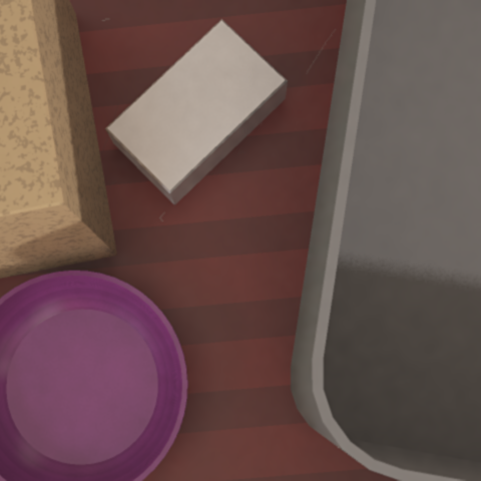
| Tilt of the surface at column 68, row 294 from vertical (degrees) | 43 deg |
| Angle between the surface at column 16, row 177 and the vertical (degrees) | 90 deg |
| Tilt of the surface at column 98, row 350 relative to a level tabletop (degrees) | 0 deg |
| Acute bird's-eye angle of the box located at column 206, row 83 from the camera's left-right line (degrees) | 45 deg |
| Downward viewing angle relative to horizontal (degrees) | 80 deg |
